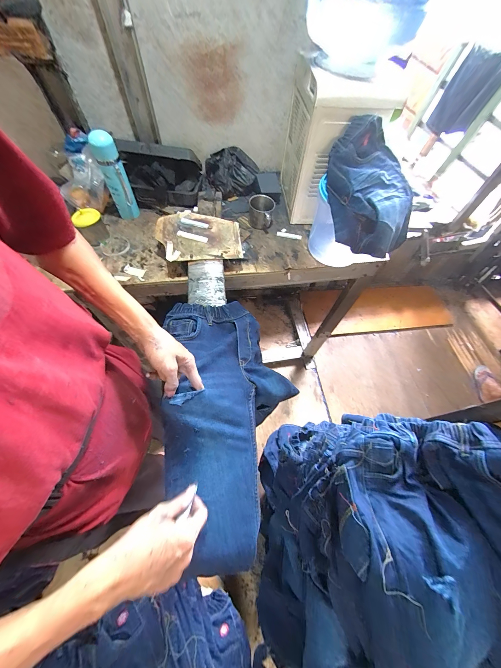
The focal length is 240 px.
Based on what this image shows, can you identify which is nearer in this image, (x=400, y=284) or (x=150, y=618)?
(x=150, y=618)

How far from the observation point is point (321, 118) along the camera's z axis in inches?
23.13

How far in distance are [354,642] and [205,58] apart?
1.489 m

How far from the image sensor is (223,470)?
1.479ft

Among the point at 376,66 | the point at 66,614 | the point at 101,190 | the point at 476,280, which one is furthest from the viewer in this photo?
the point at 476,280

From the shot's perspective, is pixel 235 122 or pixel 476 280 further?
pixel 476 280

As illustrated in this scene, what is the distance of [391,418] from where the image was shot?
1.846 ft

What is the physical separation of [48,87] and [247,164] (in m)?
0.596

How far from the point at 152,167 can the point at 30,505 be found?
0.854m

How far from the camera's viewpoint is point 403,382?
1.504 m

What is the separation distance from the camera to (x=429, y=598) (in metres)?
0.366

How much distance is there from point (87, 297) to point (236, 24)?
2.731 feet

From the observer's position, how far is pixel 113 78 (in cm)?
75.8

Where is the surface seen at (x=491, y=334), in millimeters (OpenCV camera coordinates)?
(1730, 6, 1743)

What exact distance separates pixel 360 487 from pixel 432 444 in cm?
15.8

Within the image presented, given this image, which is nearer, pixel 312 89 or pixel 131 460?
pixel 131 460

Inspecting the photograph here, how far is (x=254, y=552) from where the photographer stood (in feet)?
1.332

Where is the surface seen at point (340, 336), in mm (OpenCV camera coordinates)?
(589, 18, 1590)

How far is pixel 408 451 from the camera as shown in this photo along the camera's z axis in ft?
1.528

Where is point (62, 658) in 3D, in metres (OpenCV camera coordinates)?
(-0.436, 0.751, 0.563)

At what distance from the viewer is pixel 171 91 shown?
78.4 centimetres

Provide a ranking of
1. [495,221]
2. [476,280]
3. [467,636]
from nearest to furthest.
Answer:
1. [467,636]
2. [495,221]
3. [476,280]

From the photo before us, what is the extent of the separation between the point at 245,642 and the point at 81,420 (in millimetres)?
825
